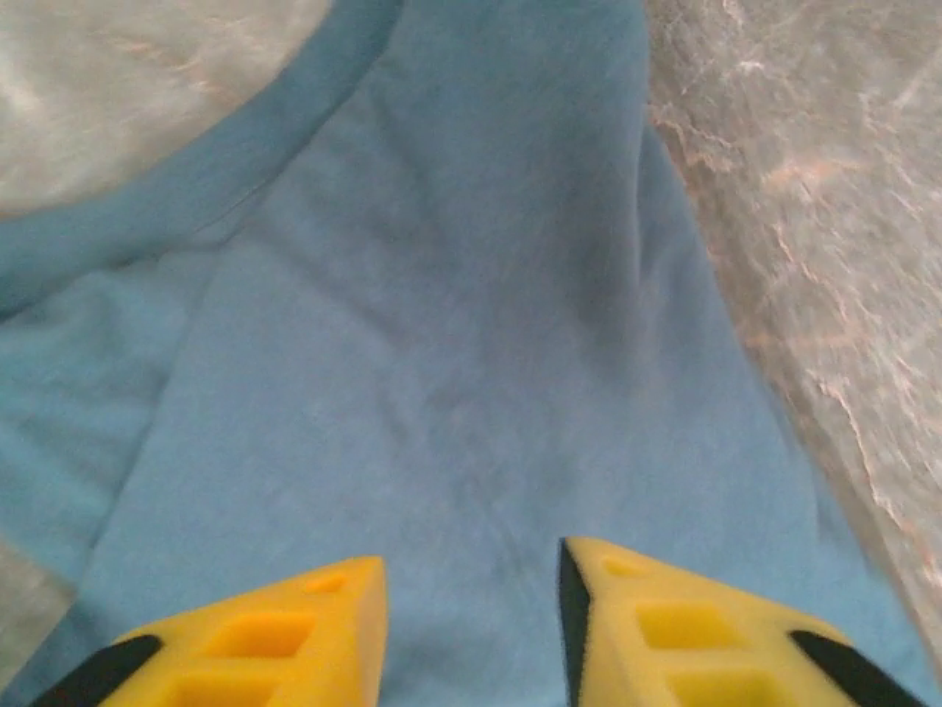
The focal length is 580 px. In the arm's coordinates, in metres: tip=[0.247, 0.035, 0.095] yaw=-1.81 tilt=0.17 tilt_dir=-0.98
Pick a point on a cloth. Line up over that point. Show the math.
Cloth: pixel (439, 346)
Where the gripper would land: (442, 389)
Offset right in the image ≈ 0.000 m
Offset up in the image ≈ 0.013 m
Image right, in the arm's axes = (cos(yaw), sin(yaw)) = (cos(-1.81), sin(-1.81)) = (-0.237, -0.972)
Image up, in the arm's axes = (-sin(yaw), cos(yaw)) = (0.972, -0.237)
Move = offset right × image right + offset up × image up = 0.000 × (-0.237, -0.972) + 0.013 × (0.972, -0.237) = (0.013, -0.003) m
Target = tip + move = (0.247, 0.035) + (0.013, -0.003) = (0.260, 0.032) m
Length of the move = √(0.013² + (-0.003)²) = 0.013 m
Lined up to begin with (within 0.02 m)? 0.013 < 0.02, so yes
